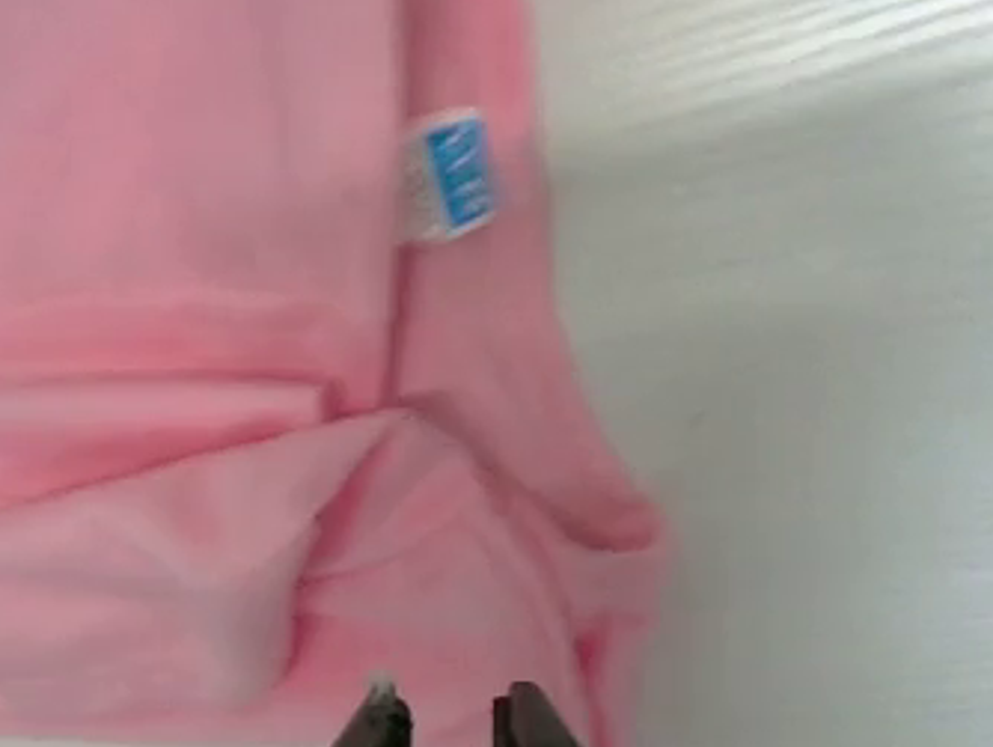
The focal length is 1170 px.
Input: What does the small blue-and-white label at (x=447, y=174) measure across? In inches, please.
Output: Approximately 0.7 inches
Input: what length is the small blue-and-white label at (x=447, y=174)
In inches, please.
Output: Approximately 1.0 inches
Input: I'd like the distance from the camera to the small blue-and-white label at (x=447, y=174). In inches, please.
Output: Approximately 9.5 inches
